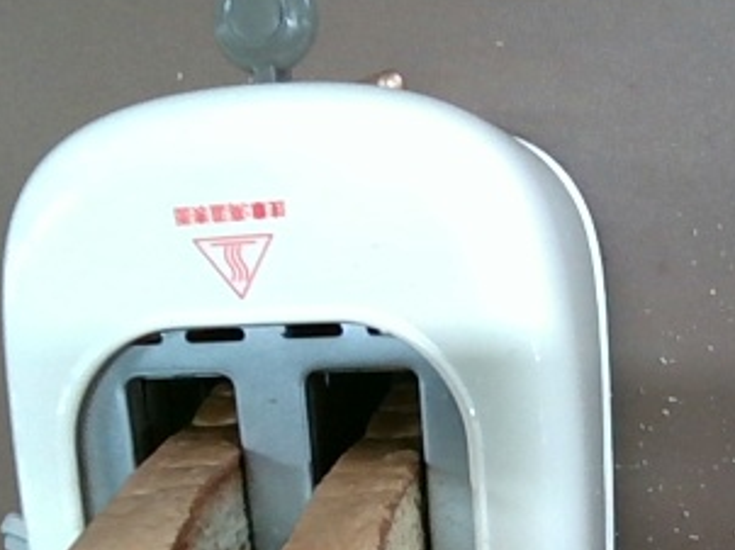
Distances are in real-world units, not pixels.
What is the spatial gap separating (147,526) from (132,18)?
0.828 ft

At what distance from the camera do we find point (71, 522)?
22.1 cm

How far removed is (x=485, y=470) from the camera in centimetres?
19.5

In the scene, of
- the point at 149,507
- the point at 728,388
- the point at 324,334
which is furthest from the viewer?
the point at 728,388

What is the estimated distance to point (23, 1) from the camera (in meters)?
0.40

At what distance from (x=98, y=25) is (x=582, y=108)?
18.4 cm

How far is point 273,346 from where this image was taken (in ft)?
0.69

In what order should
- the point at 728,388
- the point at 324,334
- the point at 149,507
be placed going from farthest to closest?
the point at 728,388 → the point at 324,334 → the point at 149,507

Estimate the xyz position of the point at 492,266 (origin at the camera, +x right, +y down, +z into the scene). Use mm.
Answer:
(26, -2, 195)

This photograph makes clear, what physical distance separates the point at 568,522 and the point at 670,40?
0.20 m

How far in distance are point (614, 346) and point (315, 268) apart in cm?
17.6

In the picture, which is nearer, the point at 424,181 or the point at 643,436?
the point at 424,181

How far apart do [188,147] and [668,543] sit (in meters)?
0.24

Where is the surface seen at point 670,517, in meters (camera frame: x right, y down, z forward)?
(0.115, 0.092, 0.340)

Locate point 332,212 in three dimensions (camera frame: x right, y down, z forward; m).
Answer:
(-0.007, -0.012, 0.201)

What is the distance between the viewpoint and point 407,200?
0.20 m

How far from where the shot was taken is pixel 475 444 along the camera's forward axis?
0.20 meters

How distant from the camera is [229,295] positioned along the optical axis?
8.17 inches

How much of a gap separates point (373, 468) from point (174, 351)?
0.05m

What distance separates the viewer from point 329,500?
0.604ft

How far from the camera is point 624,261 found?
1.118 feet

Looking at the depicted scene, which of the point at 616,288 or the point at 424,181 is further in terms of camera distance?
the point at 616,288
